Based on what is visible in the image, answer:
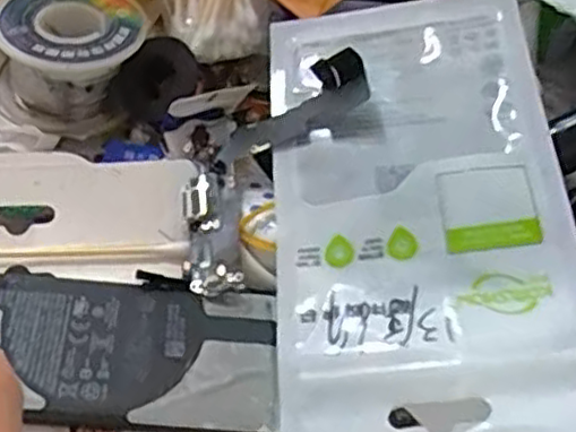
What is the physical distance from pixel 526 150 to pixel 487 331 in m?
0.055

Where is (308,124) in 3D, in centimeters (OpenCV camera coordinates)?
(0.6, -2.8, 23.6)

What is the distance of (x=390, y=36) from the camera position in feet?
0.834

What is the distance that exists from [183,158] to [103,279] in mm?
50

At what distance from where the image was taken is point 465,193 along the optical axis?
0.217 meters

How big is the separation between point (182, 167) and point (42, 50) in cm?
6.2

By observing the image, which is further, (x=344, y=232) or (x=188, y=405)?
(x=344, y=232)

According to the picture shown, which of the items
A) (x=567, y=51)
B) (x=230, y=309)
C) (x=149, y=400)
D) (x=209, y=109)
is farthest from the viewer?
(x=567, y=51)

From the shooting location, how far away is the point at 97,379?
0.651 ft

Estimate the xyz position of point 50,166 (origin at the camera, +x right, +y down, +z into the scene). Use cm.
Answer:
(-7.5, -1.5, 23.8)

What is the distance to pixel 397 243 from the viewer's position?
0.707 ft

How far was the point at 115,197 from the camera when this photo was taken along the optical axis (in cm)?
23.9

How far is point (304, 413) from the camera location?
19.8 cm

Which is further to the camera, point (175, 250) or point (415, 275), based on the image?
point (175, 250)

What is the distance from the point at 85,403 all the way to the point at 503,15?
171 mm

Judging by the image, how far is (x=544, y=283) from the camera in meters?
0.201

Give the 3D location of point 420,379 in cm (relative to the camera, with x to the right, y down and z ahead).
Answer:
(3.3, 4.1, 19.5)

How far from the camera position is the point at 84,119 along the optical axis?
273 millimetres

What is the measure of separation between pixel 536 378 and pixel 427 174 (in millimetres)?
63

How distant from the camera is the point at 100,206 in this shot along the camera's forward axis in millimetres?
237

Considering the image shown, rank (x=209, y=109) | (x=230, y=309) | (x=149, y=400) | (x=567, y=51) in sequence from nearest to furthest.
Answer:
(x=149, y=400), (x=230, y=309), (x=209, y=109), (x=567, y=51)

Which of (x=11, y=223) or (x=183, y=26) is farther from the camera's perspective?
(x=183, y=26)

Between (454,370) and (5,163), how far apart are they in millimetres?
147
